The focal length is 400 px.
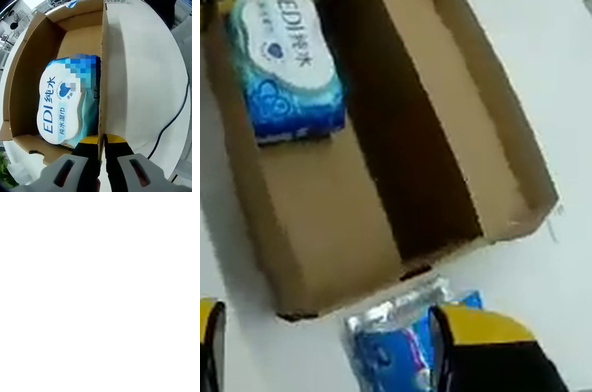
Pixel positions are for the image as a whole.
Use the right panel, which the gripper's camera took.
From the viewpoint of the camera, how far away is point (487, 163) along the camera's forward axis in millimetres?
385

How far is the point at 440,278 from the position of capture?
0.389 metres

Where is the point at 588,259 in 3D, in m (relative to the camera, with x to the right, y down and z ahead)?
(0.288, 0.102, 0.539)

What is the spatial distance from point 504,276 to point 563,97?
36.3 centimetres

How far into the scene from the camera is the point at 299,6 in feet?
1.038

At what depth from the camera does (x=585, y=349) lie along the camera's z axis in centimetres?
48.5

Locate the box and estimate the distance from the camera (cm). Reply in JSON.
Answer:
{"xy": [383, 121], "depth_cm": 36.7}

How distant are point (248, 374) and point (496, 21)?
60.5cm

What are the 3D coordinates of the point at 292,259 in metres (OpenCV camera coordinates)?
(-0.061, 0.040, 0.237)

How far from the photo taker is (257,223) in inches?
11.00

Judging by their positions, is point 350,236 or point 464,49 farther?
point 464,49

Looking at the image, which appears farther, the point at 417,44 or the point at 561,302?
the point at 561,302

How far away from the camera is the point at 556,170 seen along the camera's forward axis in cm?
55.3

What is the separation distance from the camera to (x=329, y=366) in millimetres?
304

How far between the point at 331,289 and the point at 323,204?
0.074m

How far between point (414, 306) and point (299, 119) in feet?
0.649

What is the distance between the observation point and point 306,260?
320 mm

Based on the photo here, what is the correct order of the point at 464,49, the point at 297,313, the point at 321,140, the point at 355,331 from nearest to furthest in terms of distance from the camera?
the point at 297,313 < the point at 355,331 < the point at 321,140 < the point at 464,49
